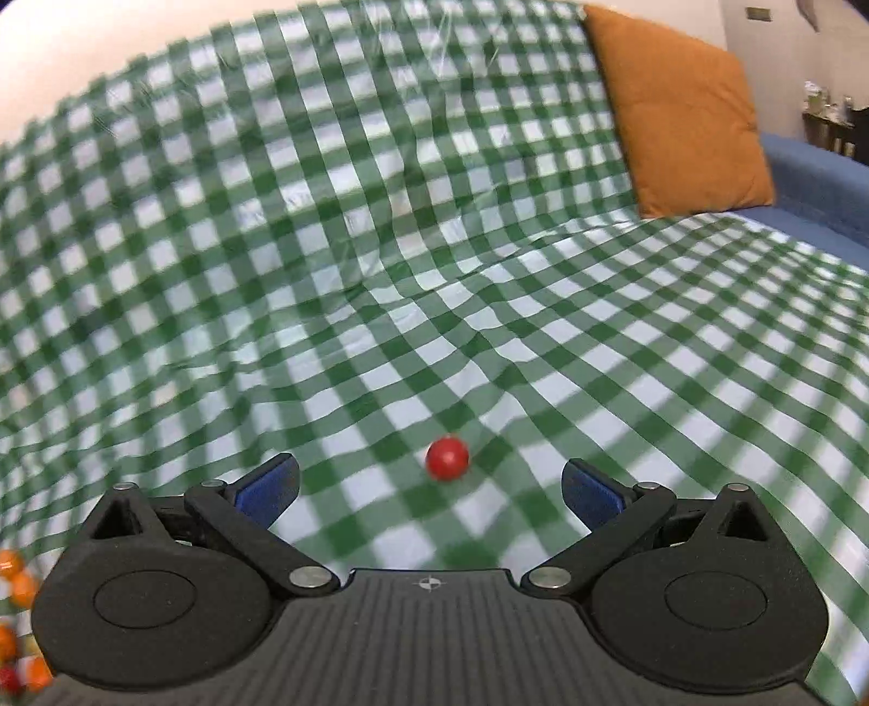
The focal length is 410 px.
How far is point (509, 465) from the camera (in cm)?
26.9
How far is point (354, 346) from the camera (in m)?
0.409
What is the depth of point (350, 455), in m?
0.302
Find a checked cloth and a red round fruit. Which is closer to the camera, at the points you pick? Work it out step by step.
Checked cloth: at (348, 234), depth ~ 46.3 cm
Red round fruit: at (448, 456), depth ~ 26.8 cm
Depths: 26.8 < 46.3
Closer to the camera: red round fruit
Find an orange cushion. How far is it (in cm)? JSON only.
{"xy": [680, 94], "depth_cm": 47.4}
